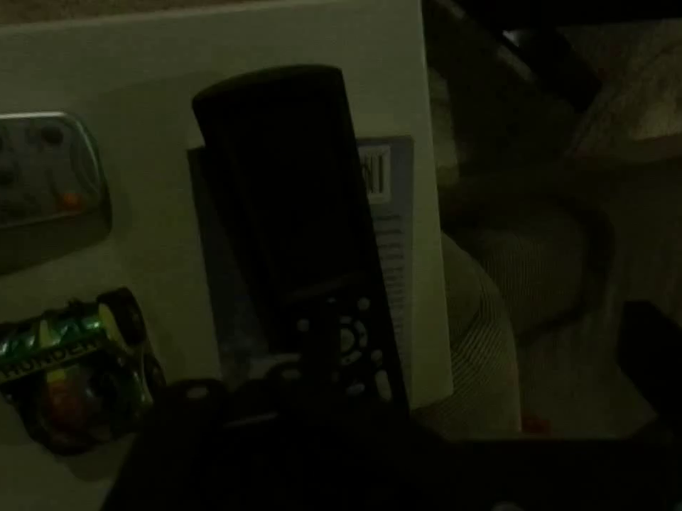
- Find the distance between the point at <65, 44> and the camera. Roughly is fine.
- 233 millimetres.
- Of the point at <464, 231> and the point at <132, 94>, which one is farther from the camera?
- The point at <464, 231>.
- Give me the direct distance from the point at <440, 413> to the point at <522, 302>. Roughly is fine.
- 362 millimetres.
